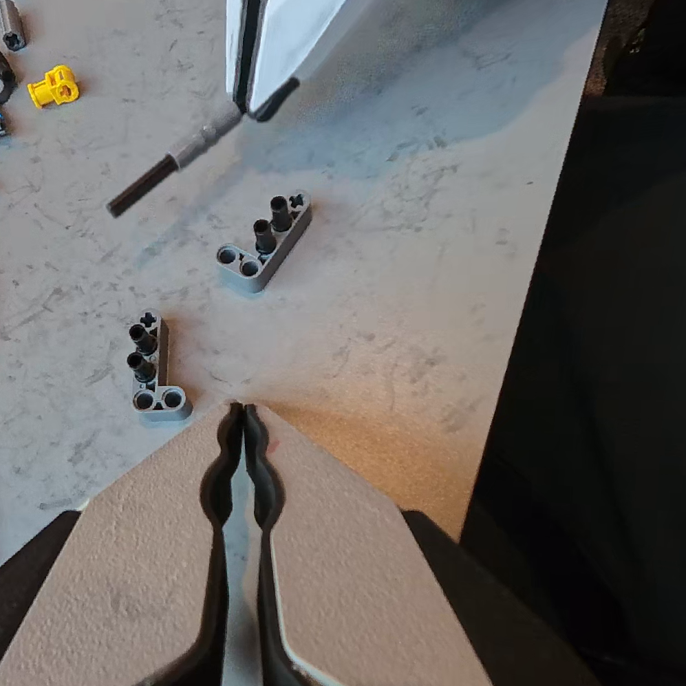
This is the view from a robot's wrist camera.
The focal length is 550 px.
The camera is separated from the spot at pixel (x=580, y=119) by 0.323 meters.
From the camera, the spot at pixel (x=665, y=398) is more distant than the spot at pixel (x=339, y=470) by 0.157 meters.
Weighing the spot at pixel (x=13, y=405) against the spot at pixel (x=466, y=539) for camera distance, the nearer is the spot at pixel (x=13, y=405).
Comparing the spot at pixel (x=563, y=294) and the spot at pixel (x=540, y=684), the smaller distance from the camera belongs to the spot at pixel (x=540, y=684).
From the spot at pixel (x=563, y=294) to the spot at pixel (x=466, y=539) it is 0.130 meters.
Measured point to point, the spot at pixel (x=13, y=405) and the spot at pixel (x=540, y=684) are 0.153 meters apart.
